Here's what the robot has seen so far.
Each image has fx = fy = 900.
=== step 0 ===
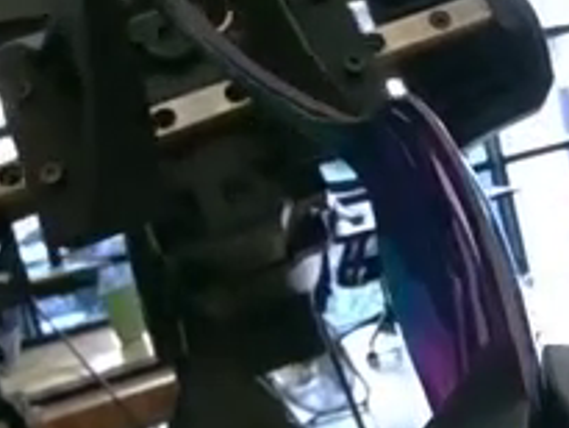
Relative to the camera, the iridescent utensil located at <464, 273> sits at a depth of 10.7cm.
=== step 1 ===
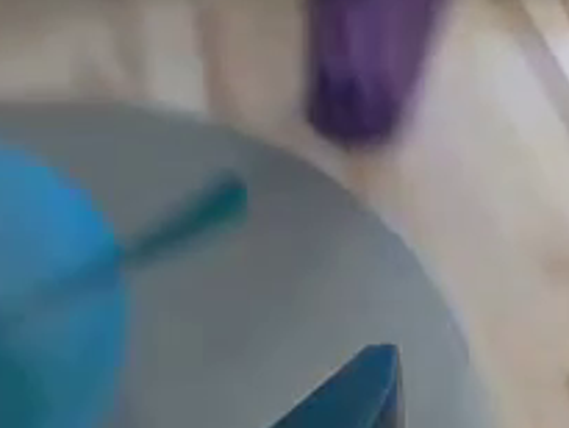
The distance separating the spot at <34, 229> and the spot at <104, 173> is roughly 10.9cm.
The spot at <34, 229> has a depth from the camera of 37.4cm.
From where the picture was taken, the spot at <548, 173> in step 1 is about 50.9cm away.
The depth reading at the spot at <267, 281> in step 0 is 30.0cm.
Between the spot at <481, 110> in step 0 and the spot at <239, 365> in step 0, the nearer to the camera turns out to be the spot at <481, 110> in step 0.
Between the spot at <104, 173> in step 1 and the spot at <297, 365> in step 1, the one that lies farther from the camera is the spot at <104, 173> in step 1.
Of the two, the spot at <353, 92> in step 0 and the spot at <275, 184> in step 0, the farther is the spot at <275, 184> in step 0.
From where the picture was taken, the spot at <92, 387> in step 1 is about 32.0cm away.
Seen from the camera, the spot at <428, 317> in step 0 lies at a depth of 11.4cm.
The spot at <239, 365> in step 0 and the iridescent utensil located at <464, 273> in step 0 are 25.3cm apart.
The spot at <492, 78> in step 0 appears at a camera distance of 25.0cm.
